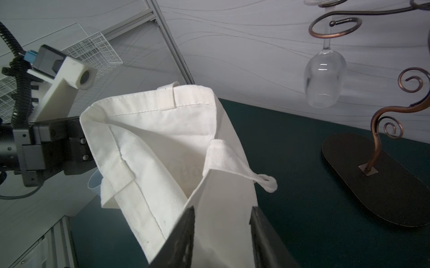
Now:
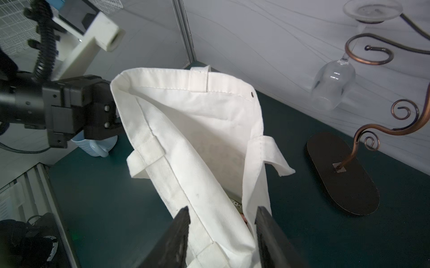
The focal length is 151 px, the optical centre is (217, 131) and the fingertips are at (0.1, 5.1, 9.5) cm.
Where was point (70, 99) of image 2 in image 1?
[40, 136]
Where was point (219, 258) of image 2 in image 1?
out of view
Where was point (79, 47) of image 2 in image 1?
[51, 89]
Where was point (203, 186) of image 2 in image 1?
[170, 211]
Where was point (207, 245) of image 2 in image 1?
out of view
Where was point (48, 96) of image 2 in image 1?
[19, 137]
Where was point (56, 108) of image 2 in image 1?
[27, 147]
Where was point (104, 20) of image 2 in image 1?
[71, 62]
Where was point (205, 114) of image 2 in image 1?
[183, 131]
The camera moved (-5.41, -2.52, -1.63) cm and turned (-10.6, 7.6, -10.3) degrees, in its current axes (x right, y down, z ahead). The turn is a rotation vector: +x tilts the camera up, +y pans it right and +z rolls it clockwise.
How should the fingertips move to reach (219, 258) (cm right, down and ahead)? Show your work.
Match in image 1: out of view, so can't triangulate
Depth ≈ 15.3 cm
Right of the camera ≈ 0.2 cm
Down from the camera ≈ 12.1 cm
From the fingertips = (right, down, depth) - fingertips = (0.2, 12.1, 15.3) - (0.1, 5.1, 9.5) = (0.1, 7.0, 5.8) cm
Between the fingers? no
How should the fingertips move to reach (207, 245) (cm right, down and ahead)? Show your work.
Match in image 1: out of view, so can't triangulate
Depth ≈ 15.7 cm
Right of the camera ≈ -1.1 cm
Down from the camera ≈ 11.1 cm
From the fingertips = (right, down, depth) - fingertips = (-1.1, 11.1, 15.7) - (0.1, 5.1, 9.5) = (-1.2, 6.0, 6.2) cm
Between the fingers? no
